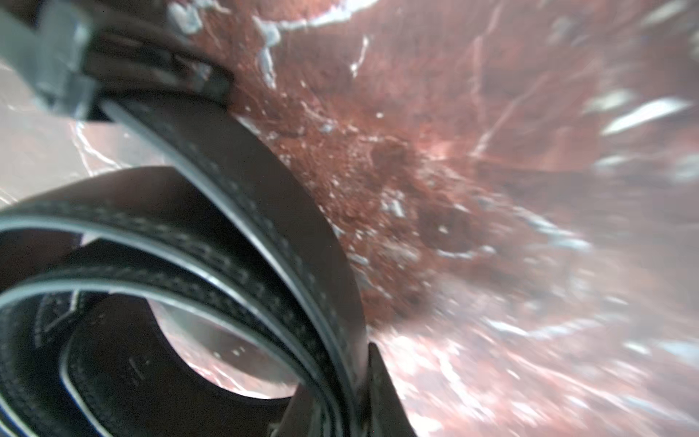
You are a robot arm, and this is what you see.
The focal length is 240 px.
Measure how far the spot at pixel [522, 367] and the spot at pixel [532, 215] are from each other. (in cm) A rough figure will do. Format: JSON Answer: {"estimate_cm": 6}
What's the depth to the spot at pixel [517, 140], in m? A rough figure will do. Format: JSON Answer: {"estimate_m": 0.06}
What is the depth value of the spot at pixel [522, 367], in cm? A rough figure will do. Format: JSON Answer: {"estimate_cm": 9}
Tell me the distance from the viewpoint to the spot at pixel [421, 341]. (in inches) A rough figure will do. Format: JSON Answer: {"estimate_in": 4}
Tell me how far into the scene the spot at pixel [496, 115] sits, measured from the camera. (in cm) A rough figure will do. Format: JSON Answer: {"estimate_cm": 6}
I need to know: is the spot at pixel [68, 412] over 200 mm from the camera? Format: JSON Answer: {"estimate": false}
